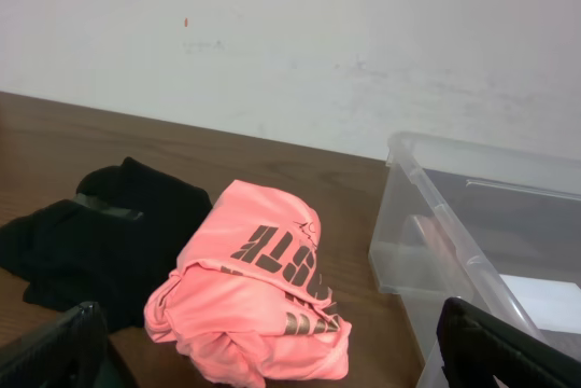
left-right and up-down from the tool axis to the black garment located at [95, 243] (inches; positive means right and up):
(-5, -3)
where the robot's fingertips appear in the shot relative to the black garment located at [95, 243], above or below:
below
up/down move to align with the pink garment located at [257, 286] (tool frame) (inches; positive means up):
-4
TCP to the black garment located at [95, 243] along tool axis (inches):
6
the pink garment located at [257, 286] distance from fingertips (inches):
7
